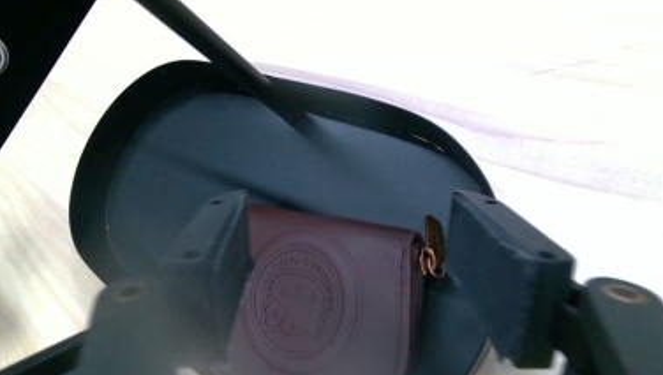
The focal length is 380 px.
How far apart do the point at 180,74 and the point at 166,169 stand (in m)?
0.071

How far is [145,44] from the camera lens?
13.89 inches

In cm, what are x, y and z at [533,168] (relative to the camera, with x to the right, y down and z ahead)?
(8.9, -0.8, 17.3)

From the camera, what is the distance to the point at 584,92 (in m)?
0.175

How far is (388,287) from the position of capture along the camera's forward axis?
14.8cm

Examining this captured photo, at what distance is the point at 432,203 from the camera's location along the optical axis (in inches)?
7.20

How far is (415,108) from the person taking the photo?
0.208 m

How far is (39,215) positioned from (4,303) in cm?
7.9

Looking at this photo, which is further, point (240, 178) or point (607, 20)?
point (240, 178)

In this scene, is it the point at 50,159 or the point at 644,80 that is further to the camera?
the point at 50,159

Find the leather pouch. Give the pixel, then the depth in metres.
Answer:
(330,308), 0.156 metres

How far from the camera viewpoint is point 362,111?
203 mm

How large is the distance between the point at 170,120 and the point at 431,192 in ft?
0.691

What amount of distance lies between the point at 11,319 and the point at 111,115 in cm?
19.0

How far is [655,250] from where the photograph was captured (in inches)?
5.72

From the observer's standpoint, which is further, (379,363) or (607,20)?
(607,20)

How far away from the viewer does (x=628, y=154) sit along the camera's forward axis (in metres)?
0.160

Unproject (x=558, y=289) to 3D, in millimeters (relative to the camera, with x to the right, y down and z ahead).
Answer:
(41, 19, 71)
